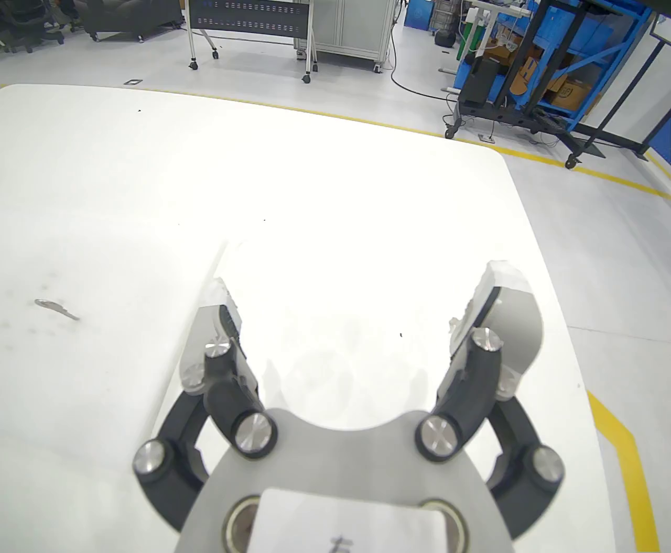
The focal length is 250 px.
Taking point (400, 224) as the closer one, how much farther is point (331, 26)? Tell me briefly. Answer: Point (331, 26) sits 213.0 centimetres further back.
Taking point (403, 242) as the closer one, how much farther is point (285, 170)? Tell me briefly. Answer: Point (285, 170) sits 5.3 centimetres further back.
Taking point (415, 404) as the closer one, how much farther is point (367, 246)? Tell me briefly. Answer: Point (367, 246) sits 7.8 centimetres further back.
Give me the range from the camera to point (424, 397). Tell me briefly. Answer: Its depth is about 18.6 centimetres.
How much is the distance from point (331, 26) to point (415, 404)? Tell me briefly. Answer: That's roughly 342.7 centimetres.
